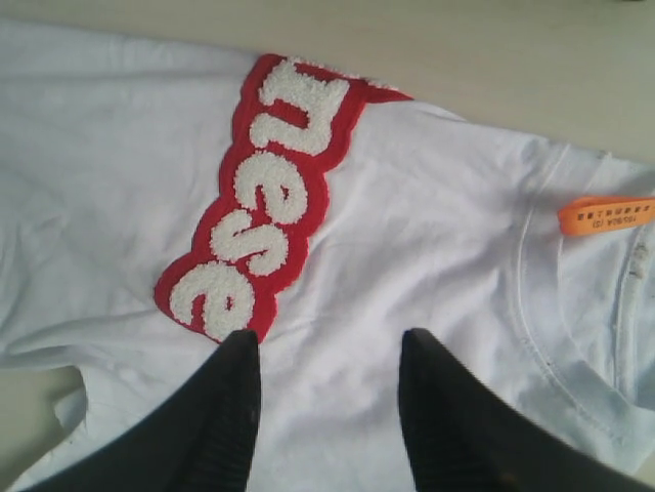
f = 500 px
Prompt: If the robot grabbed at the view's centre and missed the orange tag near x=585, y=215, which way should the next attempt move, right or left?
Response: right

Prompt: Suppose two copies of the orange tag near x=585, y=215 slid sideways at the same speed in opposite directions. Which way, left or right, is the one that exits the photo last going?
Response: left

